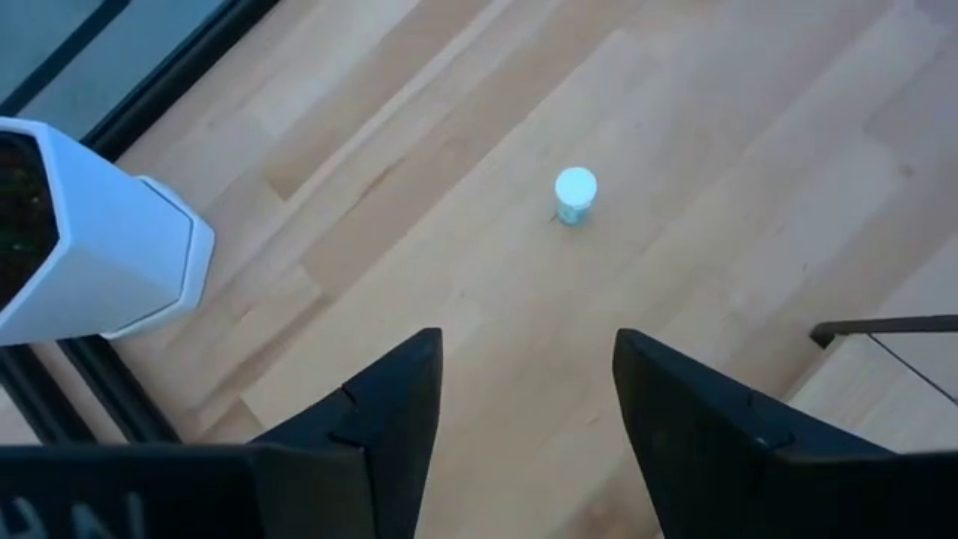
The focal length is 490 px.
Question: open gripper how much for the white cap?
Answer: The white cap: about 0.026 meters.

